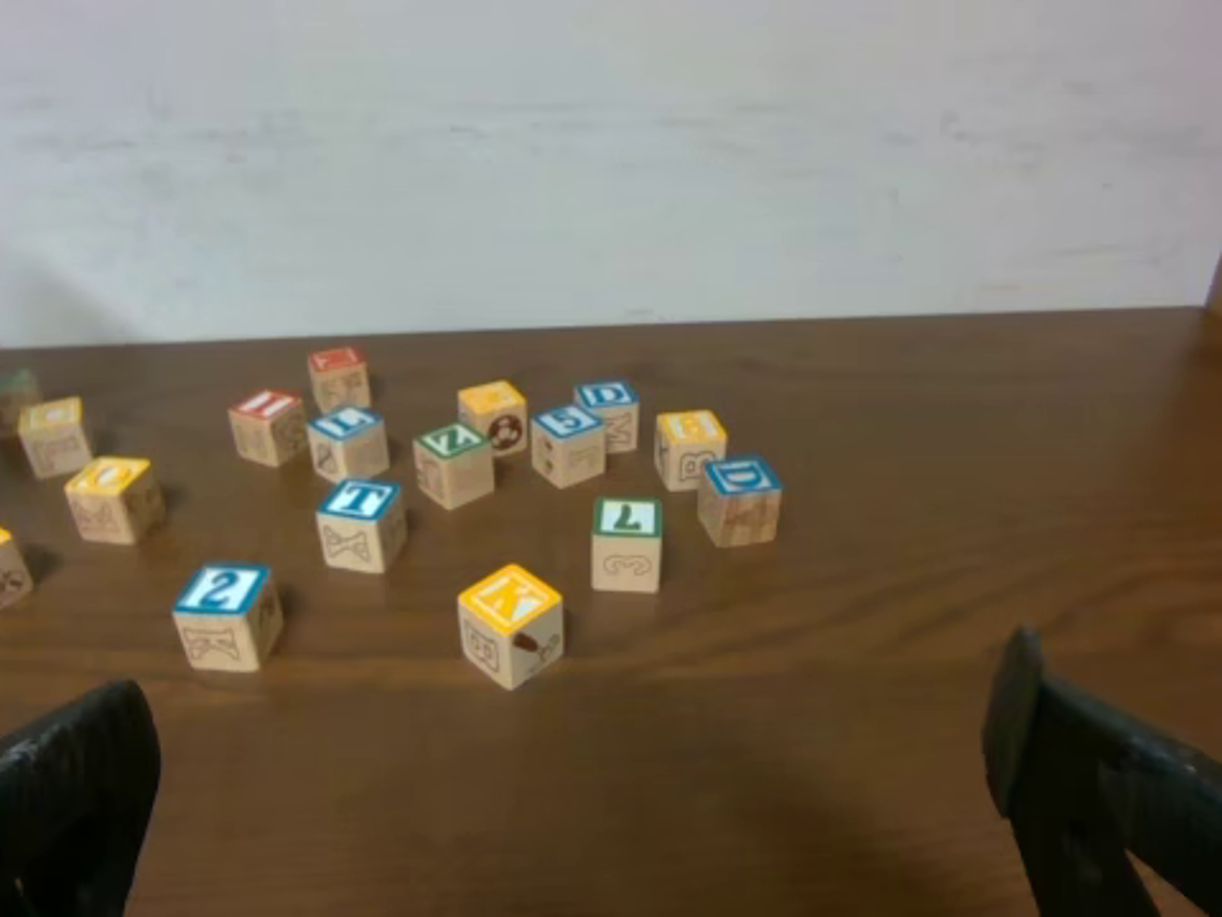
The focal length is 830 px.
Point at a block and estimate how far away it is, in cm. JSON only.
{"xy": [512, 638], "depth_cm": 30.4}
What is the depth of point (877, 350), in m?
0.584
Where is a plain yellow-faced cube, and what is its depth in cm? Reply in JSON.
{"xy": [688, 444], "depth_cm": 41.9}
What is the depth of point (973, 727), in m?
0.301
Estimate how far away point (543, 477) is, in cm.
44.5
